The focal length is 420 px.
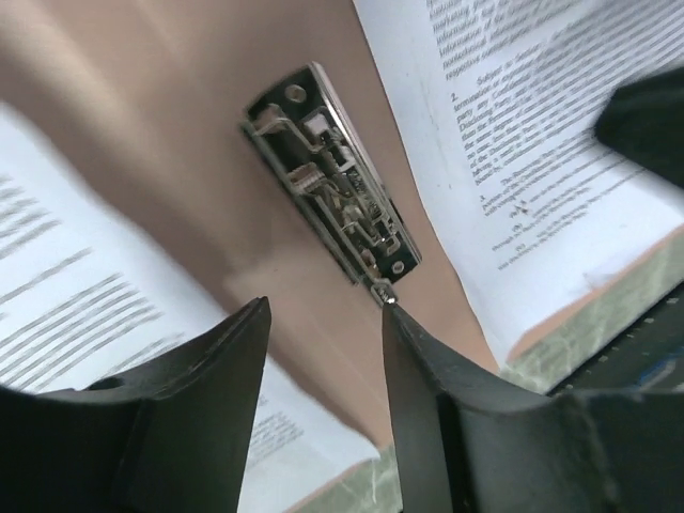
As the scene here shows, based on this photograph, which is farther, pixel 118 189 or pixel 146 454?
pixel 118 189

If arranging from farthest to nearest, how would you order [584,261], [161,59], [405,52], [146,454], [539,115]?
[584,261], [539,115], [405,52], [161,59], [146,454]

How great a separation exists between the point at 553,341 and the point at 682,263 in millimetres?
104

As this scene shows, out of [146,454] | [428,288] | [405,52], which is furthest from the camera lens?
[428,288]

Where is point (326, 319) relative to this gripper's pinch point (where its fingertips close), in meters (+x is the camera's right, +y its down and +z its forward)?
(0.000, 0.009, 0.040)

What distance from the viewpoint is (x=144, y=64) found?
4.75 inches

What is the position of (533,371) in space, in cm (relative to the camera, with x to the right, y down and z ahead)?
(12.7, 7.4, 27.2)

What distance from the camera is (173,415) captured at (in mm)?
65

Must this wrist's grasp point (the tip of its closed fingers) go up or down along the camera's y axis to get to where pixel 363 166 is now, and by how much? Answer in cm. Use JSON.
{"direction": "up", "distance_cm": 5.3}

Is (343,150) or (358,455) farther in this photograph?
(358,455)

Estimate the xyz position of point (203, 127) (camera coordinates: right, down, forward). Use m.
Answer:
(-0.044, -0.042, 0.134)

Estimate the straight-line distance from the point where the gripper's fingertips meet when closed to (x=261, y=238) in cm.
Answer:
3.7

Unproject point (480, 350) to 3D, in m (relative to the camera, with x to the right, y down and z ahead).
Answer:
(0.080, 0.052, 0.240)

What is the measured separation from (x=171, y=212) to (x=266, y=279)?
45mm

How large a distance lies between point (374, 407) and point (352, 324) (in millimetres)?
64

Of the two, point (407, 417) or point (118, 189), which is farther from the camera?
point (118, 189)

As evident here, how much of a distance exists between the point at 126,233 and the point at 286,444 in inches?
5.48

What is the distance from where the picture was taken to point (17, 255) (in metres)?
0.132

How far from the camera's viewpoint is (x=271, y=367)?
0.191m

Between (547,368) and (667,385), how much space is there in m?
0.149

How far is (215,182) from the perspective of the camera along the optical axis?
0.143m

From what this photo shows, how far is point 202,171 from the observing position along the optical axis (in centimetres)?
14.0

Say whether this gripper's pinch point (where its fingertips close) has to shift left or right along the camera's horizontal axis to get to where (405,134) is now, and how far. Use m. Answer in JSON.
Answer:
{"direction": "right", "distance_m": 0.031}

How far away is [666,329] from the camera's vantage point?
30.4 cm

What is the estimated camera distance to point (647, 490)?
0.028 metres

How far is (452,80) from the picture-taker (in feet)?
0.509
